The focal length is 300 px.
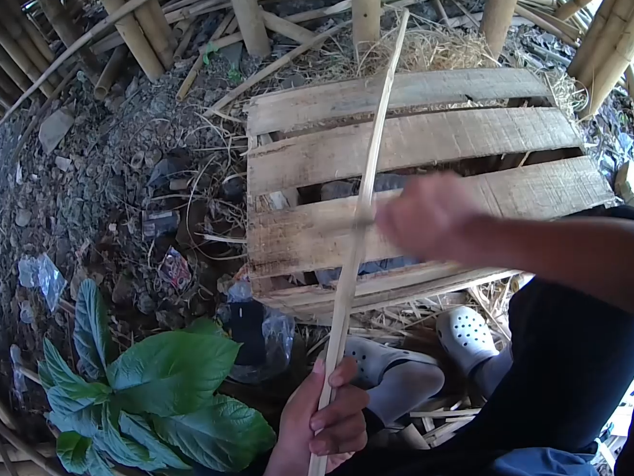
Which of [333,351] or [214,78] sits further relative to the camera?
[214,78]

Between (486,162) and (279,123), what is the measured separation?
1.936 ft

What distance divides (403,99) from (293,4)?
1.288 metres

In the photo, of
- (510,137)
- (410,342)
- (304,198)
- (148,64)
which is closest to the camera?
(510,137)

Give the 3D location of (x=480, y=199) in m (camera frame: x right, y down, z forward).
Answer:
(0.222, -0.050, 0.356)

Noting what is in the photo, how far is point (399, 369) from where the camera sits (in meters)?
0.543

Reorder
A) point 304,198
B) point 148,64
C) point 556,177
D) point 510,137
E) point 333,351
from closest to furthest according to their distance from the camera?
1. point 333,351
2. point 556,177
3. point 510,137
4. point 304,198
5. point 148,64

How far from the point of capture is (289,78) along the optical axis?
0.986 metres

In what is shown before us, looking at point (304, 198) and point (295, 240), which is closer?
point (295, 240)

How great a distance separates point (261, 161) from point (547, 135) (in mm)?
488

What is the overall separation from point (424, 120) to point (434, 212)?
0.232 m

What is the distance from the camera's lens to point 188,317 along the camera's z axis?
0.732 metres

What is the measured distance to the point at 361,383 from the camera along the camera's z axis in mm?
592

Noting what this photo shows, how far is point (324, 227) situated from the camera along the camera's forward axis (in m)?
0.379

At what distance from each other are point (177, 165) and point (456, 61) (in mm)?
951

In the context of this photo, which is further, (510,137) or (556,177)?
(510,137)

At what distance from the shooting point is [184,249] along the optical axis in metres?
0.776

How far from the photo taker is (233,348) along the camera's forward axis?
1.398ft

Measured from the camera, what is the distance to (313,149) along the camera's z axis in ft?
1.413

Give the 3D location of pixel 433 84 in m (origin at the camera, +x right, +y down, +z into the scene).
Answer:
(0.201, -0.271, 0.444)

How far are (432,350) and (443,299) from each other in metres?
0.129

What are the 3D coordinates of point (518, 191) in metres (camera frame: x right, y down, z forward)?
(0.287, -0.063, 0.347)

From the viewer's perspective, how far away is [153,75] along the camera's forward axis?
1.033 m
